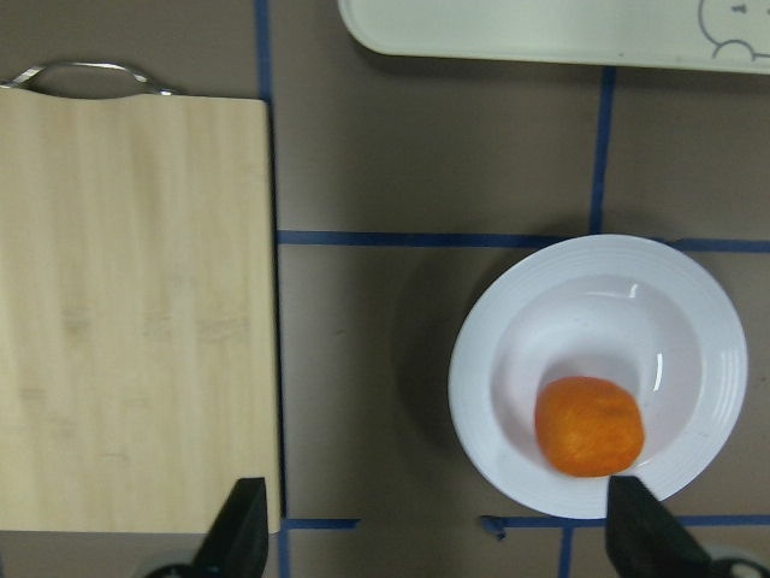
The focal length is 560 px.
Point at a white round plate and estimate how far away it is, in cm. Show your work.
Pixel: (619, 307)
Edge pixels: (452, 417), (743, 332)
Size in pixels = √((743 − 452)² + (417 − 332)²) = 303 px
Real size ≈ 22.4 cm
Distance = focal length × real size / size in pixels = 560 × 22.4 / 303 = 41.4 cm
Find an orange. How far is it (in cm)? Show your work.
Pixel: (590, 430)
Edge pixels: (535, 426), (643, 426)
Size in pixels = 643 − 535 = 108 px
Real size ≈ 7.3 cm
Distance = focal length × real size / size in pixels = 560 × 7.3 / 108 = 37.9 cm
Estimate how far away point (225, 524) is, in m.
0.123
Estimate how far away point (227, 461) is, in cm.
43.6
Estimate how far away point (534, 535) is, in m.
0.479
